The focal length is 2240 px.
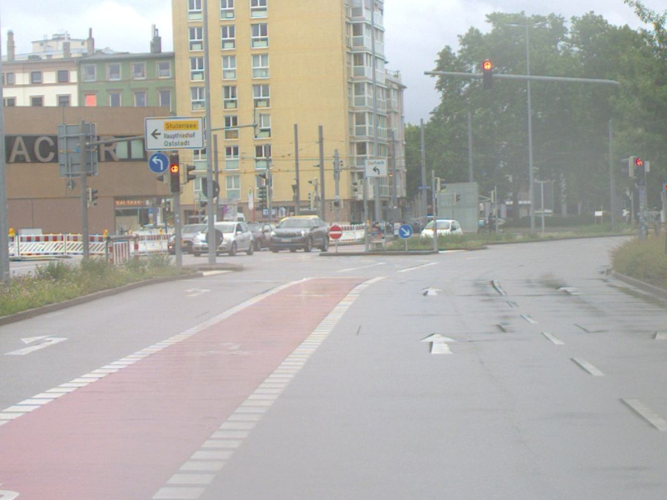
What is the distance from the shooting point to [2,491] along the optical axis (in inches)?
504

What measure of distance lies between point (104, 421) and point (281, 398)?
263 cm

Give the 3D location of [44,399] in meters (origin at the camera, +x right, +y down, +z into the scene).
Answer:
(-2.52, 1.30, 19.44)

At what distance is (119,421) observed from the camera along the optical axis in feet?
56.6

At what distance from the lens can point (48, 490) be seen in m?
13.0

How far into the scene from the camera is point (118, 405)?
18709 millimetres

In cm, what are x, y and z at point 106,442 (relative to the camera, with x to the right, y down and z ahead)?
(-159, 134, 1561)

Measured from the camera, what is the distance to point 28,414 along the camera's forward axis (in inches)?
704

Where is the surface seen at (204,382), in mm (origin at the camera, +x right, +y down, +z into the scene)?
(-1238, 1257, 21419)

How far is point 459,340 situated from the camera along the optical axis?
29109mm

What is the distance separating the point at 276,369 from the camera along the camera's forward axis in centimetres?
2355

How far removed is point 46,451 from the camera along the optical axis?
1506 centimetres

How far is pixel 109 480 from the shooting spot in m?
13.2
